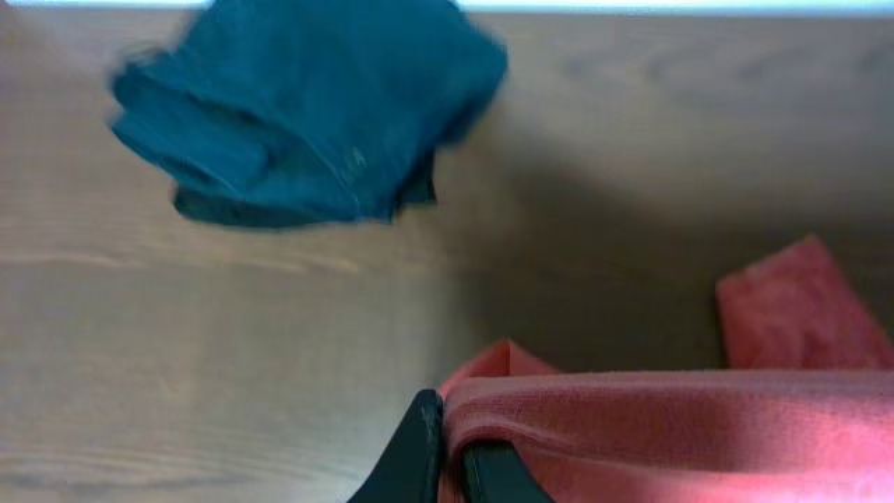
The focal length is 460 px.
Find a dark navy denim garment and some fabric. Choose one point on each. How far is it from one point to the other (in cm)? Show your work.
Dark navy denim garment: at (294, 113), depth ~ 36.0 cm
Fabric: at (796, 319), depth ~ 39.7 cm
Offset across the image ~ 46.3 cm
Depth offset = 39.7 - 36.0 = 3.7 cm
Distance = sqrt(offset across the image**2 + depth offset**2) = sqrt(46.3**2 + 3.7**2) = 46.4 cm
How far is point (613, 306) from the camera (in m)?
0.417
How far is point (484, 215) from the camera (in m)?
0.452
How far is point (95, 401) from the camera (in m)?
0.396
